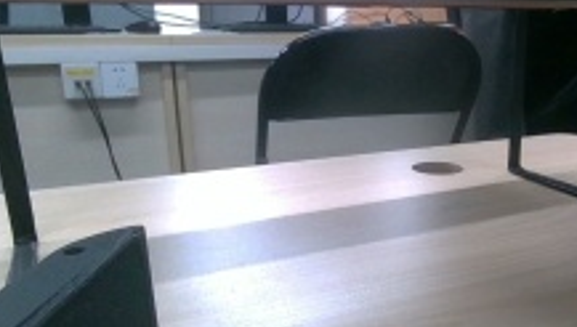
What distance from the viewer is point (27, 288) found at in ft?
0.26

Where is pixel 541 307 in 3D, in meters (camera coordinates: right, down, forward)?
(0.138, 0.078, 0.296)

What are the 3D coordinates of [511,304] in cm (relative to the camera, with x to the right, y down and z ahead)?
(12.3, 7.7, 30.0)

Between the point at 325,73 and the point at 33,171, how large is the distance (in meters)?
0.91

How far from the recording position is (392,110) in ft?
3.84

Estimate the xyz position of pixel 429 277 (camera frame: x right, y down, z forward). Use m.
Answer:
(0.085, 0.069, 0.338)

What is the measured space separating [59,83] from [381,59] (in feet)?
2.95

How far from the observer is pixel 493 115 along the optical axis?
1.62 meters

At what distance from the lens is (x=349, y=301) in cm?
31.4

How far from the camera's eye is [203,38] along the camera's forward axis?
1.67 meters

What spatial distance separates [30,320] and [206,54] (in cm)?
164.6

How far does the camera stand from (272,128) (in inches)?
70.72

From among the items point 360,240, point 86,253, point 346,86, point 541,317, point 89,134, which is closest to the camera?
point 86,253

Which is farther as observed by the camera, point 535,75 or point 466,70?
point 535,75

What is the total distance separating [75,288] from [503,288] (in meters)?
0.29

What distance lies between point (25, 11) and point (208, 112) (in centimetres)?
74.1

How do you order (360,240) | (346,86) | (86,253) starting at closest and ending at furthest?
(86,253) < (360,240) < (346,86)

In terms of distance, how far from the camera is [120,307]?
0.09 meters

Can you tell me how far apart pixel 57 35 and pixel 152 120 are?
1.008 feet

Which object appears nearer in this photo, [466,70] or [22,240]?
[22,240]

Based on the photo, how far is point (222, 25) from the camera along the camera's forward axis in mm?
1910

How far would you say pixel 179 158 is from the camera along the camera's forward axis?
173.1 centimetres

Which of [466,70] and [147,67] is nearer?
[466,70]
